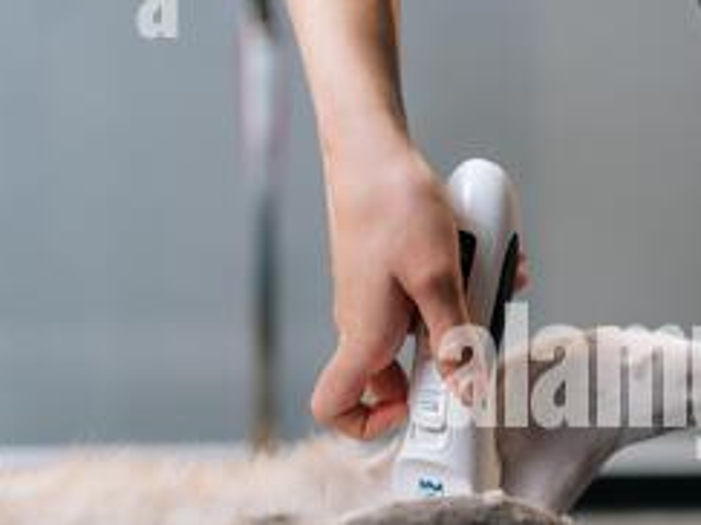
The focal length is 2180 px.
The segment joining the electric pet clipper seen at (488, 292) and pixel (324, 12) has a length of 15 cm.
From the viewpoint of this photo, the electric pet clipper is 105 cm away.
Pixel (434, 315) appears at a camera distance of 99 cm.
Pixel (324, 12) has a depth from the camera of 104 cm.
